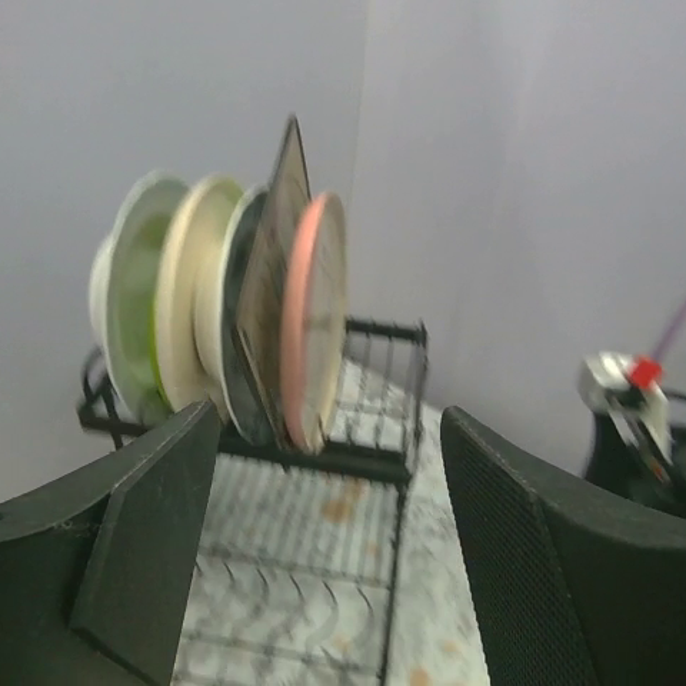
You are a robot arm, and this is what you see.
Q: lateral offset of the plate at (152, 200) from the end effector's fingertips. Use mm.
135 mm left

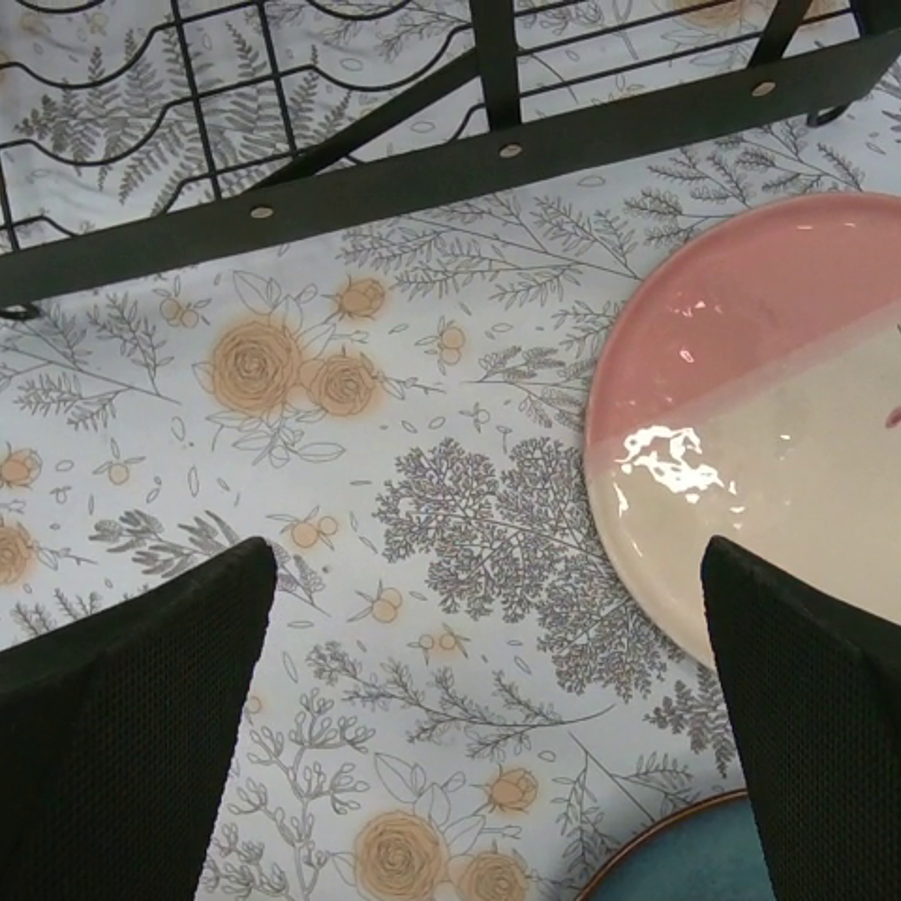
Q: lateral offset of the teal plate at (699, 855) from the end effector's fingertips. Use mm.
81 mm right

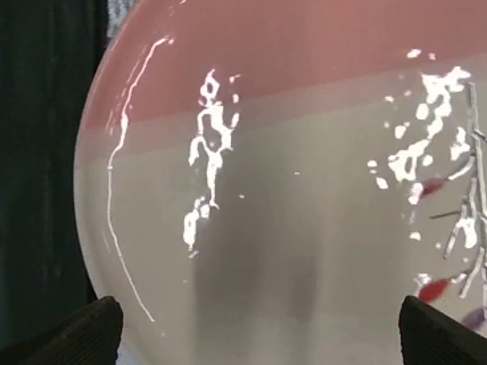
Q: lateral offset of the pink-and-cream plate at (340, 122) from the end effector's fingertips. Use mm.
31 mm right

